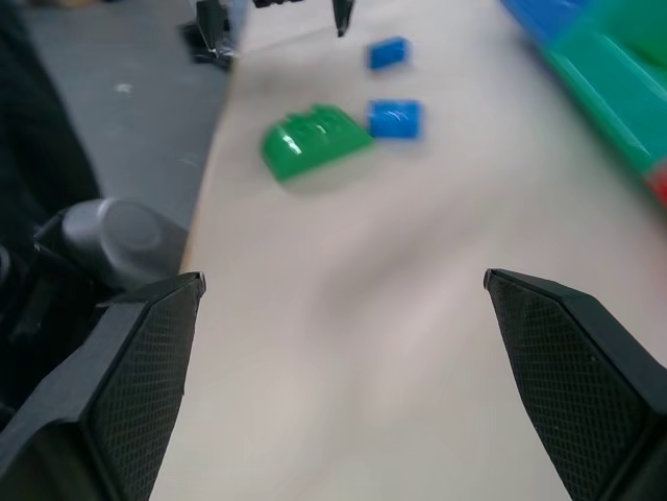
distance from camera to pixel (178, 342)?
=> 84 millimetres
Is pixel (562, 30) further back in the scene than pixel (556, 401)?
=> yes
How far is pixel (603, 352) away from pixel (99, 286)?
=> 398 millimetres
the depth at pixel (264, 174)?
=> 248 millimetres
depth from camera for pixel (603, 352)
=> 64 millimetres
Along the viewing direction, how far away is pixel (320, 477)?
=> 137 millimetres
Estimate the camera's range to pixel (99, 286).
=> 372 millimetres
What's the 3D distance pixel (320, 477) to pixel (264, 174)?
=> 168 millimetres
